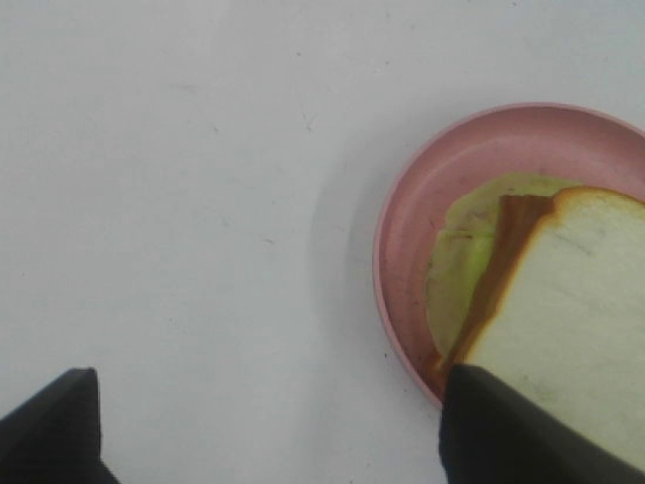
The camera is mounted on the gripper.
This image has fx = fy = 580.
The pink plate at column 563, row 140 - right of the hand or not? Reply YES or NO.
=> YES
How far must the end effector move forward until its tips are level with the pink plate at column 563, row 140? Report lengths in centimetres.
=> 25.5
